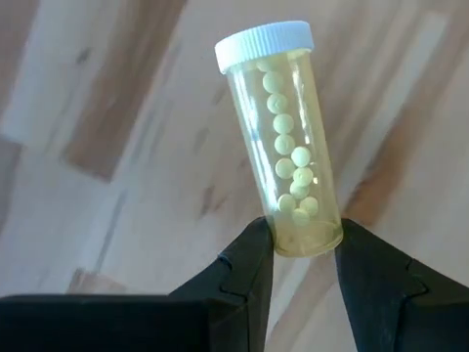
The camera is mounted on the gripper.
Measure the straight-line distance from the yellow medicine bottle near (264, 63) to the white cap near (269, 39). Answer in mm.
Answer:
6 millimetres
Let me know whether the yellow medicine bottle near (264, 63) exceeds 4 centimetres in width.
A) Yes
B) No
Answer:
B)
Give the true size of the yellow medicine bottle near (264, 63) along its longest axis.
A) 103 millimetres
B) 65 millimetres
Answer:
B)
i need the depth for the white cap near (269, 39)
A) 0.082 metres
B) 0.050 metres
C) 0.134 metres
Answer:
A)
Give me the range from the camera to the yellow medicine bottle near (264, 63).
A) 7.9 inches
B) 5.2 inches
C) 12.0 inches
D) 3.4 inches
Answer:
D)
